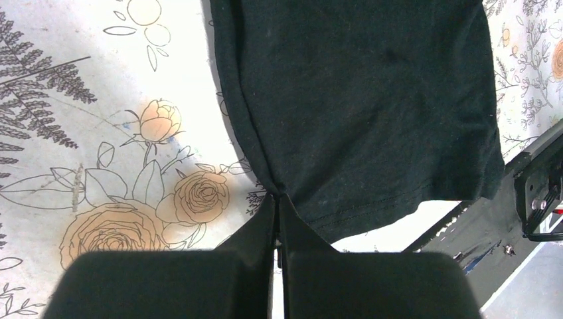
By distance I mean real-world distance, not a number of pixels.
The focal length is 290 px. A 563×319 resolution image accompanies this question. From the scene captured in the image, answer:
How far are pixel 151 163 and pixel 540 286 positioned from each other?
45.8 cm

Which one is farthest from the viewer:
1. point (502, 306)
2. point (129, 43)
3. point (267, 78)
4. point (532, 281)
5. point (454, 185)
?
point (532, 281)

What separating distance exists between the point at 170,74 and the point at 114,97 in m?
0.024

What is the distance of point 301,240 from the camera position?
0.284 feet

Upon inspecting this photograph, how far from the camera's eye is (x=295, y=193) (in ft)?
0.507

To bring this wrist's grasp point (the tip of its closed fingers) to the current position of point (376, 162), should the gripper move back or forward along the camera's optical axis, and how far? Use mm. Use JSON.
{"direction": "forward", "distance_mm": 26}

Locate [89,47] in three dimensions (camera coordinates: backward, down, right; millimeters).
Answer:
(-106, -43, -73)

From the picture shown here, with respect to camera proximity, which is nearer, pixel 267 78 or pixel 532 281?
pixel 267 78

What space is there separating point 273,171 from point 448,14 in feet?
0.511

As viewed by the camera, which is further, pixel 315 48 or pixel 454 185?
pixel 454 185

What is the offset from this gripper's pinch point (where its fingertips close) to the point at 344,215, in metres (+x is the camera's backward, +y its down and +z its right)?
(-0.024, 0.013, 0.040)

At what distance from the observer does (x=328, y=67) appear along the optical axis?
5.86 inches

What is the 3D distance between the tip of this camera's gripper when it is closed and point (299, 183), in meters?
0.014

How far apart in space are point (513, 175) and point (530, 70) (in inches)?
3.83

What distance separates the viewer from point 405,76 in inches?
6.85

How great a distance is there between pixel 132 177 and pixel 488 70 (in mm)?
244

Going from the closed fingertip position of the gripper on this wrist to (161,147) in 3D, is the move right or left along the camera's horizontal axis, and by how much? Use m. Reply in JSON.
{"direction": "left", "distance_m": 0.051}

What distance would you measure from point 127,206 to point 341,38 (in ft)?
0.430

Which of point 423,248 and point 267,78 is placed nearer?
point 267,78

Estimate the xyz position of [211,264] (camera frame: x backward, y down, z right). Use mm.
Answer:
(-34, 12, -9)

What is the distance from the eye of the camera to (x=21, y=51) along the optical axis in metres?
0.098

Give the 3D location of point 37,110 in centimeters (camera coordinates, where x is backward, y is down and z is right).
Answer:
(-10.3, -1.9, -8.9)

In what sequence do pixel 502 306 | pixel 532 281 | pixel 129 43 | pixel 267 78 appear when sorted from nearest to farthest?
pixel 129 43, pixel 267 78, pixel 502 306, pixel 532 281

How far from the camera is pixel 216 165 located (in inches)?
5.39

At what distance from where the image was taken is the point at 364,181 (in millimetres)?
174

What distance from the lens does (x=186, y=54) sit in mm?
122

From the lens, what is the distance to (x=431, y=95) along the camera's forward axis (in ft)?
0.624
